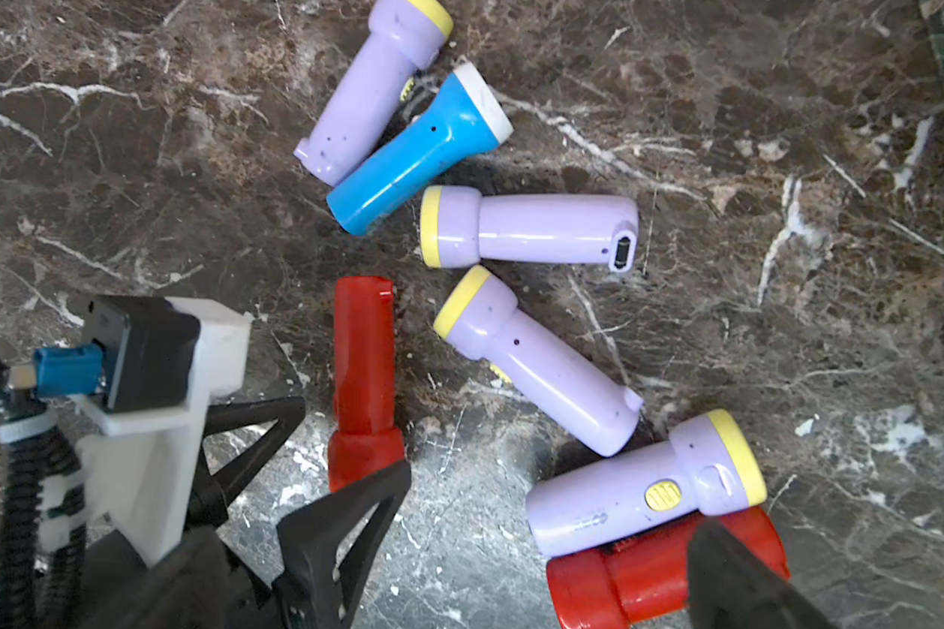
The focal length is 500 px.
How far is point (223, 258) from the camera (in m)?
0.355
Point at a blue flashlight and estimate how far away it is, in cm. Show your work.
Position in the image: (465, 124)
Endpoints: (349, 233), (492, 91)
Size in the image = sqrt((492 - 349)^2 + (233 - 91)^2) = 202 px
Physical size: about 11.4 cm
Distance = focal length * physical size / size in the image = 500 * 11.4 / 202 = 28.2 cm
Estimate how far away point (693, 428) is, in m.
0.265
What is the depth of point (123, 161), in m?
0.373
